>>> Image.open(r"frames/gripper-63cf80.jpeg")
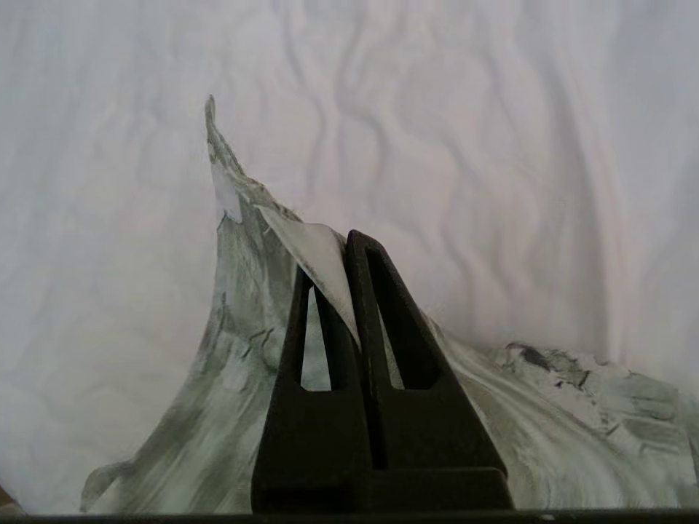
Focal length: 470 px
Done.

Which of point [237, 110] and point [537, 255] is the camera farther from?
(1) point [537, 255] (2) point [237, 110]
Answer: (2) point [237, 110]
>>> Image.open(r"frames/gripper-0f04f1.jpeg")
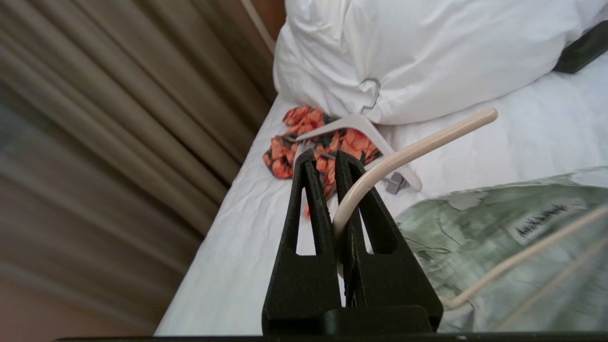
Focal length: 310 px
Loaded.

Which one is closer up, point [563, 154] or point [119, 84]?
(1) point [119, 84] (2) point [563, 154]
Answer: (2) point [563, 154]
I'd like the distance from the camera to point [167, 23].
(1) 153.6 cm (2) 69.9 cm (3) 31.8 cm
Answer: (1) 153.6 cm
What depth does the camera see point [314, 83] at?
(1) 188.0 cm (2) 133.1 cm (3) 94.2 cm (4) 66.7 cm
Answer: (3) 94.2 cm
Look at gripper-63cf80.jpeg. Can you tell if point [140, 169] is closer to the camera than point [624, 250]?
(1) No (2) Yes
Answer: (1) No
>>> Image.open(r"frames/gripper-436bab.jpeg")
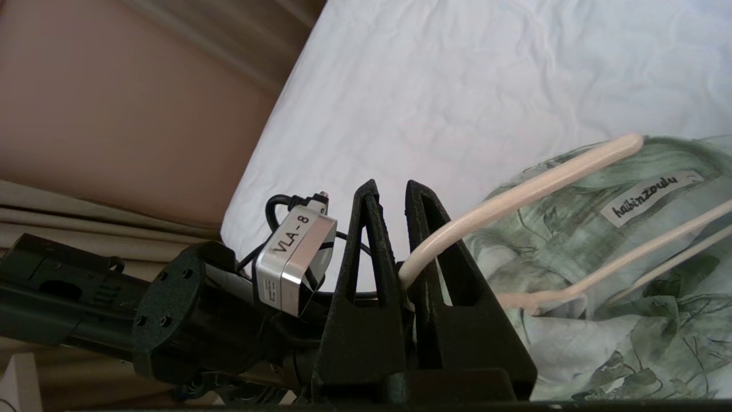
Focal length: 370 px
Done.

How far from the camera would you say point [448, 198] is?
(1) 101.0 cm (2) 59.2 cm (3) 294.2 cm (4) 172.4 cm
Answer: (2) 59.2 cm
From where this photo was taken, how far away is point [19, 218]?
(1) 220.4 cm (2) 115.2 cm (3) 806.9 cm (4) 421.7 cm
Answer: (2) 115.2 cm
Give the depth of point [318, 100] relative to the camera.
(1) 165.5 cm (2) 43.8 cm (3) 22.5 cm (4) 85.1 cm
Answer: (4) 85.1 cm
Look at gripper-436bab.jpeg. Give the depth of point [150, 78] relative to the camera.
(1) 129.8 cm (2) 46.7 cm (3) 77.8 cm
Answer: (1) 129.8 cm
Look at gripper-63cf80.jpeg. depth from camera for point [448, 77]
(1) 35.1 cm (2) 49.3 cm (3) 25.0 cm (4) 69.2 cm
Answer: (1) 35.1 cm
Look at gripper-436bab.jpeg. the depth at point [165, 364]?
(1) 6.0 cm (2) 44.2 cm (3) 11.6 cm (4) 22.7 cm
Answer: (4) 22.7 cm
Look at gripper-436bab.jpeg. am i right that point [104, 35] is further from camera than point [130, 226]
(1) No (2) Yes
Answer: (1) No
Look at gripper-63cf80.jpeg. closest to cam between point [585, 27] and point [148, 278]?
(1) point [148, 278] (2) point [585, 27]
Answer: (2) point [585, 27]
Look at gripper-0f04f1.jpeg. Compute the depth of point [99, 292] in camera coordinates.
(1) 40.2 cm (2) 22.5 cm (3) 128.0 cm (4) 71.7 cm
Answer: (3) 128.0 cm
